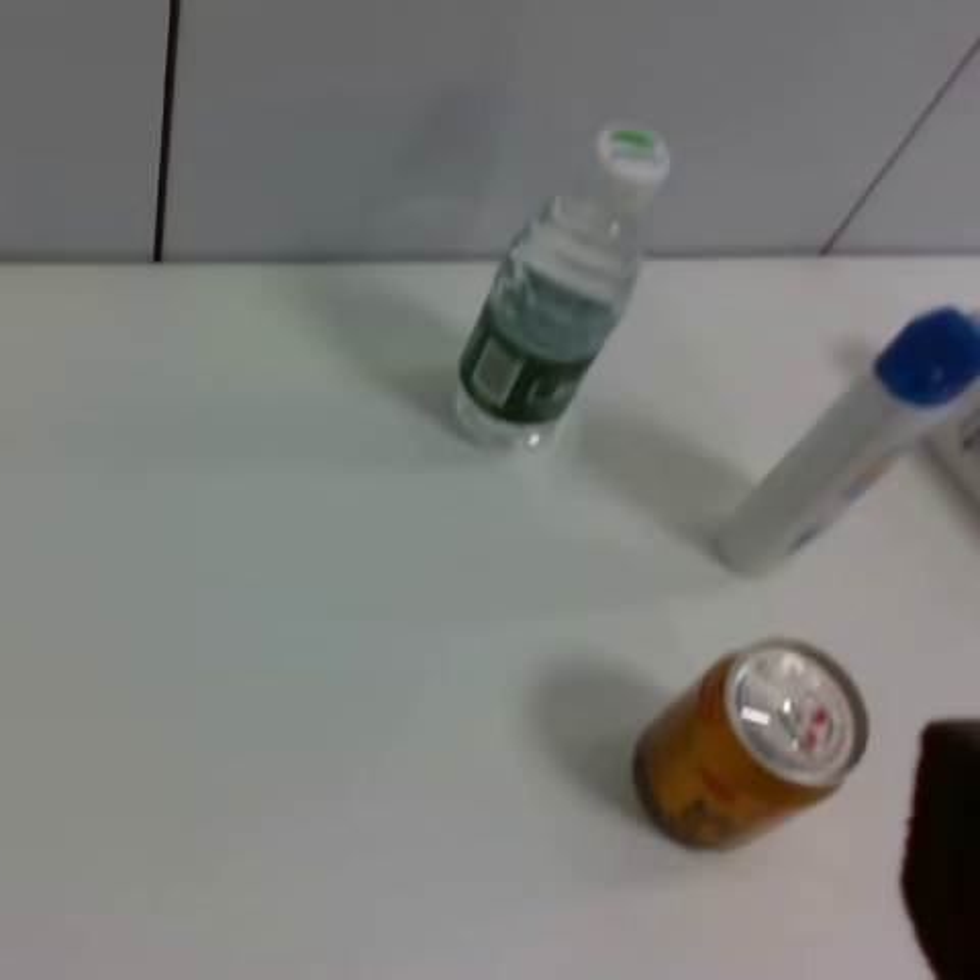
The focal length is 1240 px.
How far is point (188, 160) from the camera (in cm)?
58.1
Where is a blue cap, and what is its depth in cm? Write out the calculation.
Location: (927, 366)
Opposite edges: (903, 329), (964, 389)
Size in pixels = √((964 - 903)² + (389 - 329)²) = 86 px
Physical size ≈ 3.2 cm
Distance = focal length × physical size / size in pixels = 1240 × 3.2 / 86 = 46.1 cm
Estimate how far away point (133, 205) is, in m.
0.601
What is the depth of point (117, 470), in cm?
55.3
